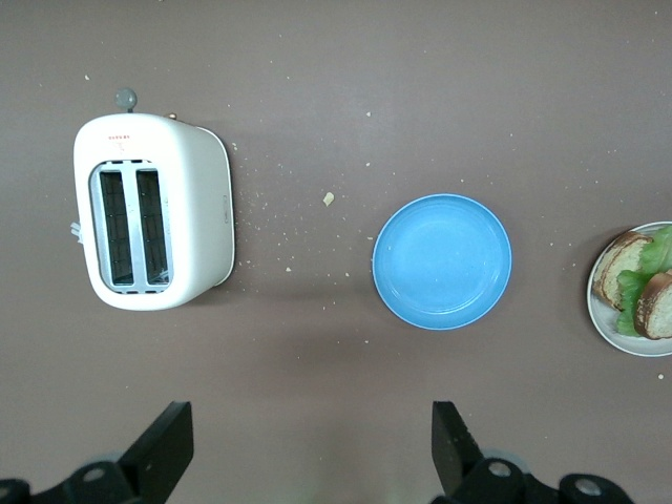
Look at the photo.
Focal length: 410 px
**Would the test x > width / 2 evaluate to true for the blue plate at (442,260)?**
yes

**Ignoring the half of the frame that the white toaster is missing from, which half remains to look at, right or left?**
left

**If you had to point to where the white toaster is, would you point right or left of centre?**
left

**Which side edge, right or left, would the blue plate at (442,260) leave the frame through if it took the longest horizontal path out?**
left

